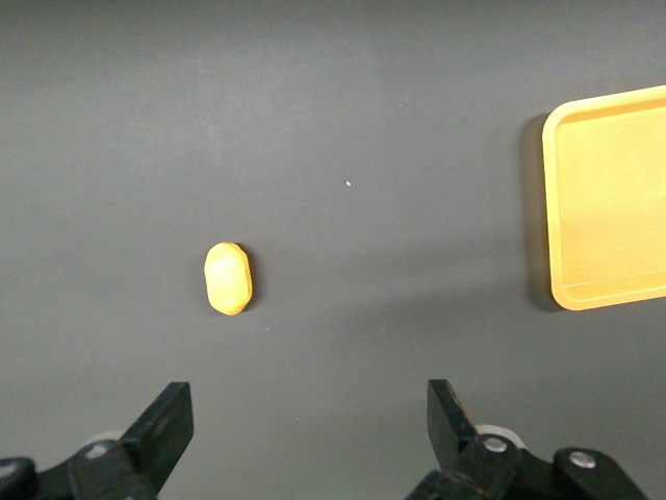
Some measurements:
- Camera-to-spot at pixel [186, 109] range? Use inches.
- 19.5 in
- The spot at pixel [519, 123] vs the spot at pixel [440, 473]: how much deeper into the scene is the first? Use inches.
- 16.4 in
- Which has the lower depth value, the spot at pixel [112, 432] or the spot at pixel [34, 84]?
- the spot at pixel [34, 84]
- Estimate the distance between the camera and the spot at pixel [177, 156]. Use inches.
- 20.0 in
